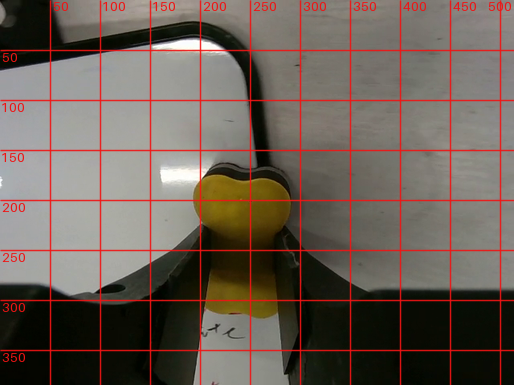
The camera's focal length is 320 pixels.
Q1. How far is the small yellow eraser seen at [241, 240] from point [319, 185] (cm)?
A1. 4.2 centimeters

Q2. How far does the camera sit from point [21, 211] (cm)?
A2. 24.1 centimeters

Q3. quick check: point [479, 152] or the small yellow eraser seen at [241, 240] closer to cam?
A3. point [479, 152]

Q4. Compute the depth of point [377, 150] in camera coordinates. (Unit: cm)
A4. 12.4 centimeters

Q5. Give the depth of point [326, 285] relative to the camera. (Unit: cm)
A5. 8.1 centimeters

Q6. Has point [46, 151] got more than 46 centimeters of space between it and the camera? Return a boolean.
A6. false

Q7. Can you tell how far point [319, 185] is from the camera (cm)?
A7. 14.0 centimeters

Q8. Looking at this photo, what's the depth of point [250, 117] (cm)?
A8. 13.8 centimeters

